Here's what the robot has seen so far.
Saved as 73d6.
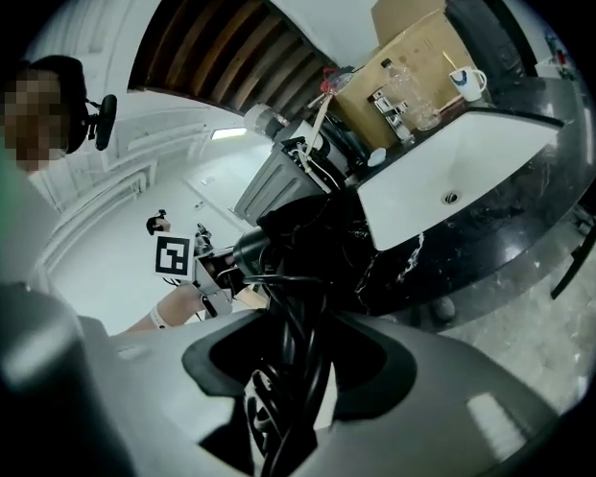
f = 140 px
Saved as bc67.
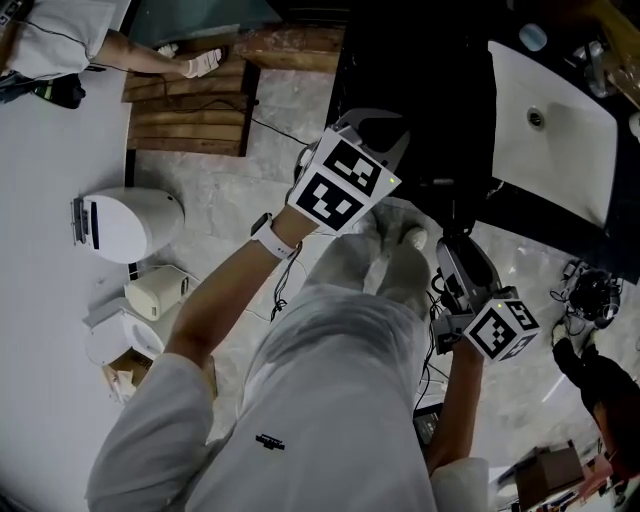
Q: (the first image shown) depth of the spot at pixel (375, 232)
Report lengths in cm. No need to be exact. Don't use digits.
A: twenty-four centimetres
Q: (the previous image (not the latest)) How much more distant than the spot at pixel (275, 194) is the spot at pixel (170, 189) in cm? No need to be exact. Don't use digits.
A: one hundred one centimetres
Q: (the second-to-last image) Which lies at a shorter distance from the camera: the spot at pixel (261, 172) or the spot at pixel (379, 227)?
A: the spot at pixel (379, 227)
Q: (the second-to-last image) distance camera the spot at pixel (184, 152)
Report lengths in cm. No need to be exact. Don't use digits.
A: one hundred ninety-six centimetres
